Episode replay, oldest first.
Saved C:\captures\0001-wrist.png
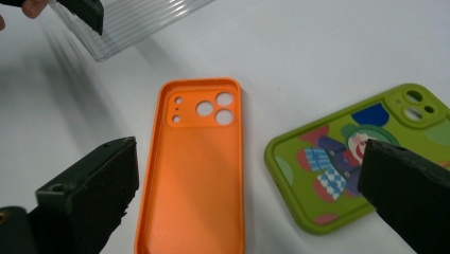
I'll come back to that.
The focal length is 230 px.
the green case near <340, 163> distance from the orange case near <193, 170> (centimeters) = 11.2
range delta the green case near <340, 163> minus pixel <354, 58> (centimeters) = -5.6
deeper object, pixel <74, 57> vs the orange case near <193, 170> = pixel <74, 57>
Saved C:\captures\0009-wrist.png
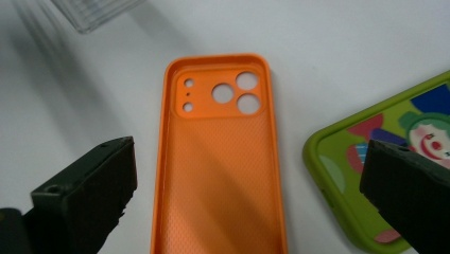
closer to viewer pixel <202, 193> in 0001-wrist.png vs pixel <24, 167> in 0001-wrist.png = pixel <202, 193> in 0001-wrist.png
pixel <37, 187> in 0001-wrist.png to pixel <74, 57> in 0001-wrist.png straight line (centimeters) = 15.2
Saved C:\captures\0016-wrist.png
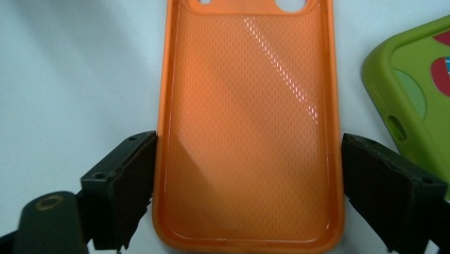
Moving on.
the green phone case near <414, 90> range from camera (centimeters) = 9.5
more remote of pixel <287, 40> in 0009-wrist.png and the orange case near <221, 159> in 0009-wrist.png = pixel <287, 40> in 0009-wrist.png
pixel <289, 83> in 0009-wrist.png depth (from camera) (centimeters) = 17.0
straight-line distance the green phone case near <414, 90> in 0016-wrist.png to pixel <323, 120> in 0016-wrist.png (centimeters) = 4.3
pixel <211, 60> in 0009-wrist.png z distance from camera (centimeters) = 17.5
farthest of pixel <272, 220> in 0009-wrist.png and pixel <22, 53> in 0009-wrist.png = pixel <22, 53> in 0009-wrist.png
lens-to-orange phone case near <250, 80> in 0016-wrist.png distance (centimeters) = 9.3
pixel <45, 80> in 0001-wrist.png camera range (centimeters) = 25.7
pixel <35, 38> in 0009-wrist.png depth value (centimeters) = 21.1
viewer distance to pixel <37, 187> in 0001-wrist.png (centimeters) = 19.7
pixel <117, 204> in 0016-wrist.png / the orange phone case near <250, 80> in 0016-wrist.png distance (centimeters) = 6.4
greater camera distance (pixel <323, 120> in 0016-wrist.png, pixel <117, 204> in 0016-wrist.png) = pixel <323, 120> in 0016-wrist.png
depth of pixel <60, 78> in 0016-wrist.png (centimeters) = 11.3
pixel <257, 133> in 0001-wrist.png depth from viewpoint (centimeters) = 19.8
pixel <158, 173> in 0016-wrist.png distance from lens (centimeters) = 8.5
